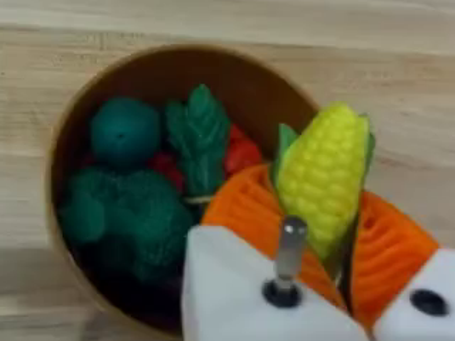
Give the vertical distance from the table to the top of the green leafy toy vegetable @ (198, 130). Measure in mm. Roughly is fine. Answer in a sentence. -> Its top is 95 millimeters up.
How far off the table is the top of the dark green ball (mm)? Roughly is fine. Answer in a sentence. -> It reaches 112 millimeters.
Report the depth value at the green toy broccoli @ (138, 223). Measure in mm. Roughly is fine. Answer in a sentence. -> The camera is 228 millimeters from the green toy broccoli @ (138, 223).
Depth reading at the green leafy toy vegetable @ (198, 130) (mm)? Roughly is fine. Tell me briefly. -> Approximately 244 millimeters.
